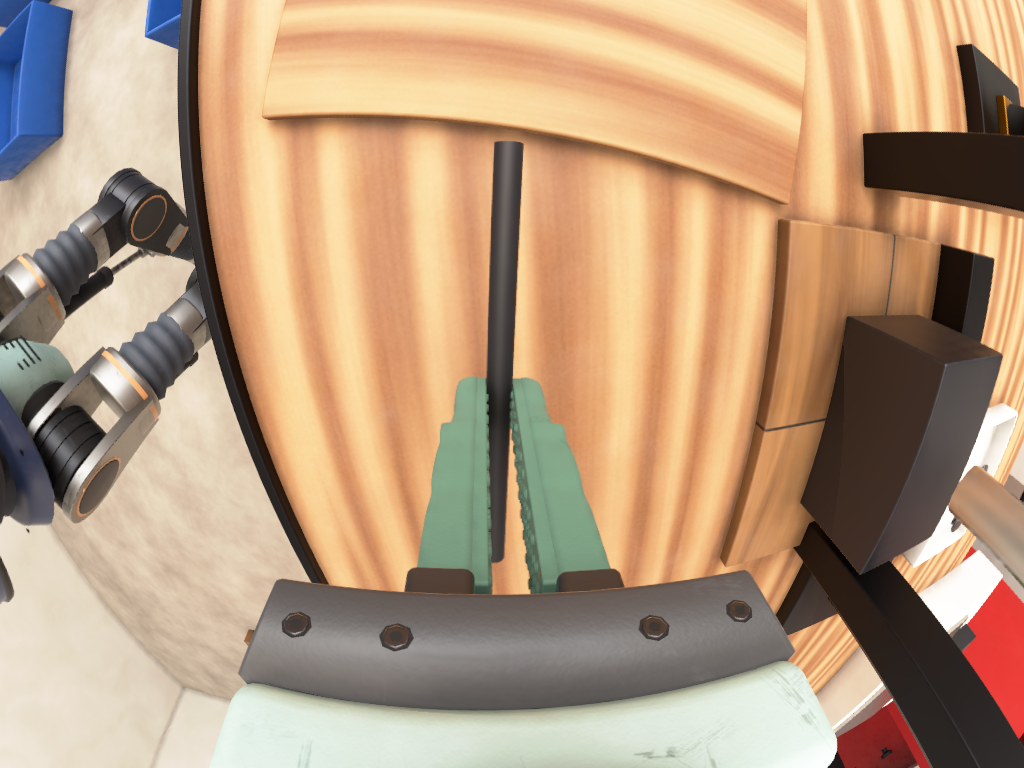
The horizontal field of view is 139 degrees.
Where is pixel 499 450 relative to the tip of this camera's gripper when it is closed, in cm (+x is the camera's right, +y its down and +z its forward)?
(0.0, 2.1, -0.2)

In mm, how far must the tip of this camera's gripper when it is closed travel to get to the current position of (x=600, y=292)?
96

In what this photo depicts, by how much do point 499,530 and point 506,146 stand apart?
156 millimetres

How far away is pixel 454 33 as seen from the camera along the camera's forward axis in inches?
6.13

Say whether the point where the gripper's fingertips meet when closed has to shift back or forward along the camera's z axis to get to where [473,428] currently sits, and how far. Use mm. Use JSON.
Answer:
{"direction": "back", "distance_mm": 43}

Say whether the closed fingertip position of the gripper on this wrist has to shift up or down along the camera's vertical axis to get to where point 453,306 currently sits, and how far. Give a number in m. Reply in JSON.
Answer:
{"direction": "up", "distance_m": 0.047}

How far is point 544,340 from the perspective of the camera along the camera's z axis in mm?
234

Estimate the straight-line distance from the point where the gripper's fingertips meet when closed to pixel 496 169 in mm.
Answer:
86

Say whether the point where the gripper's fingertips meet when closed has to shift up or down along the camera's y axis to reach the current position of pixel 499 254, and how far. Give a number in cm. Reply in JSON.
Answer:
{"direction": "up", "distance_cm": 4.8}

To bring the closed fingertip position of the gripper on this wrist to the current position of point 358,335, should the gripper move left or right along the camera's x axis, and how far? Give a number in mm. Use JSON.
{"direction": "left", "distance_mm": 81}

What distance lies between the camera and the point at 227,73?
155 mm

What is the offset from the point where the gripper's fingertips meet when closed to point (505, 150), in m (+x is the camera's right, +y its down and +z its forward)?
(0.003, -0.080, -0.046)

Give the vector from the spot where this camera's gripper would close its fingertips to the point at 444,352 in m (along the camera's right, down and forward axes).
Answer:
(-0.032, -0.023, 0.065)

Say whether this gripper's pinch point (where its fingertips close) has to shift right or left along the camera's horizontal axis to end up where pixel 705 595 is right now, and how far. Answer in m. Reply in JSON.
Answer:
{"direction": "right", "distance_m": 0.037}

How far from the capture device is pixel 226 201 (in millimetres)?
187

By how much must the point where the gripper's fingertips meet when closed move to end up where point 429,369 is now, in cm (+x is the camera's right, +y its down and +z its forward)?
(-4.1, -1.3, 6.9)

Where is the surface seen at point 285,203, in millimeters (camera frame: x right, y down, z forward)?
(-123, -98, 192)

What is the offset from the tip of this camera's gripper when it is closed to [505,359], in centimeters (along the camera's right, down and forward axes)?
(0.3, -1.4, -1.7)
